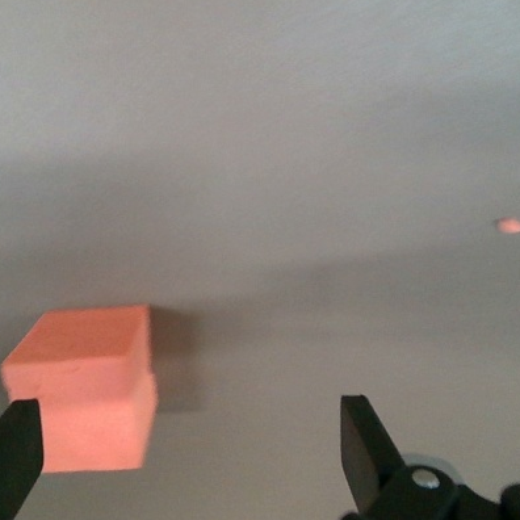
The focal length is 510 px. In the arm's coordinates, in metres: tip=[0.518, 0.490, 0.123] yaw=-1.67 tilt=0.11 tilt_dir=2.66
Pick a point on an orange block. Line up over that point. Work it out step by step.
Orange block: at (83, 361)
Spot straight below the gripper: (212, 276)
Offset right in the picture: about -0.053 m
Offset up in the picture: about -0.013 m
Picture right, in the arm's axes = (cos(yaw), sin(yaw)) = (cos(-1.67), sin(-1.67)) = (-0.099, -0.995)
Picture up, in the arm's axes = (-sin(yaw), cos(yaw)) = (0.995, -0.099)
Move = offset right * picture right + offset up * picture up = -0.053 * (-0.099, -0.995) + (-0.013) * (0.995, -0.099) = (-0.008, 0.054) m
Goal = tip + move = (0.518, 0.490) + (-0.008, 0.054) = (0.510, 0.544) m
Length of the move = sqrt((-0.008)^2 + 0.054^2) = 0.055 m
Lined up already (within 0.02 m)? 0.055 >= 0.02, so no
